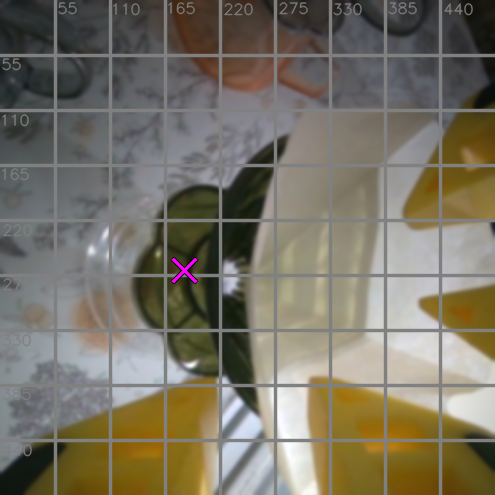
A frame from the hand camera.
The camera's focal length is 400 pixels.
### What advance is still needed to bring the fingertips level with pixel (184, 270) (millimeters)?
~92 millimeters

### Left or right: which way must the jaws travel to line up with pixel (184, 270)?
left

